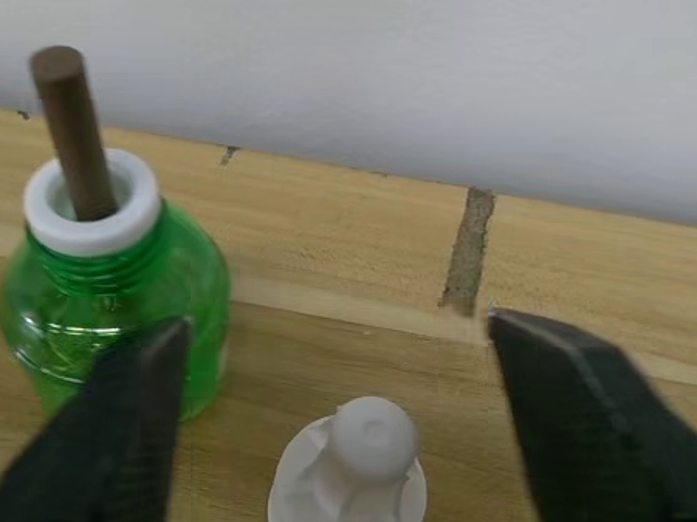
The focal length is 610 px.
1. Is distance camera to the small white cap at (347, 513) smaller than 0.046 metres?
No
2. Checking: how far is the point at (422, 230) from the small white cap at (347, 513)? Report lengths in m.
0.09
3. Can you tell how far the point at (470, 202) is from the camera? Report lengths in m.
0.19
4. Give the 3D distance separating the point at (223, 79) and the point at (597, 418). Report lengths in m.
0.16
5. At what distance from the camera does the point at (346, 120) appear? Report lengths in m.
0.20
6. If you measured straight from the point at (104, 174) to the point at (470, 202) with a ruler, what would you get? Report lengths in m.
0.12
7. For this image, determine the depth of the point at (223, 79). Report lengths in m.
0.19
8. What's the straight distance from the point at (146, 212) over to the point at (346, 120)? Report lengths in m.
0.12
